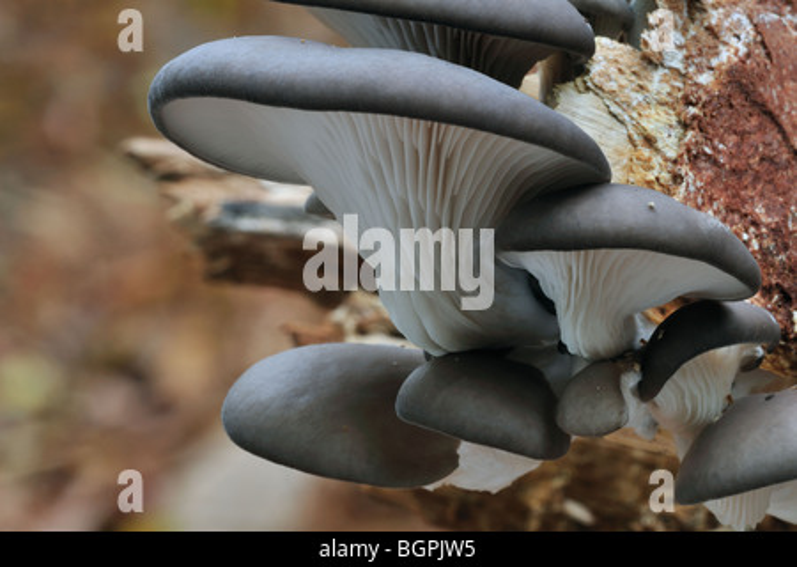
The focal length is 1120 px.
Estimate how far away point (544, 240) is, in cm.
21.6
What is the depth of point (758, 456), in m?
0.228
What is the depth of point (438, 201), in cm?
23.7
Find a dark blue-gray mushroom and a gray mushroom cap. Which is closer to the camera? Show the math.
Dark blue-gray mushroom: pixel (386, 158), depth ~ 22.9 cm
Gray mushroom cap: pixel (337, 85), depth ~ 20.0 cm
Comparison: 20.0 < 22.9
Closer: gray mushroom cap
